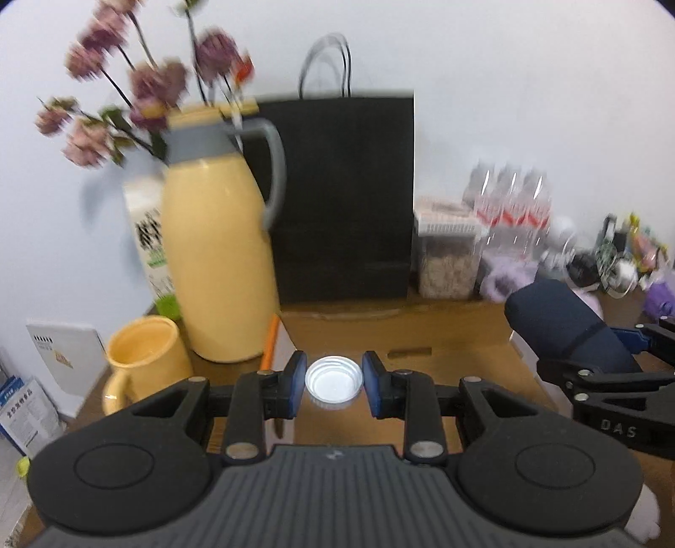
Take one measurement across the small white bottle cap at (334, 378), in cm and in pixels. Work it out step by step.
Physical span: about 2.3 cm
Edges: (334, 355), (334, 409)
Span in pixels = 409 - 355 = 54 px
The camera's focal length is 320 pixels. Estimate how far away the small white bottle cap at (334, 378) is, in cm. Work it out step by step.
Distance = focal length * physical span / span in pixels = 320 * 2.3 / 54 = 13.6 cm
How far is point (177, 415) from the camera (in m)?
0.07
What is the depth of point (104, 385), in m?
0.33
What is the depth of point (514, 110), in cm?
46.4
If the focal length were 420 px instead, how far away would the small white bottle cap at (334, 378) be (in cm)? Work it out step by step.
Distance = focal length * physical span / span in pixels = 420 * 2.3 / 54 = 17.9 cm
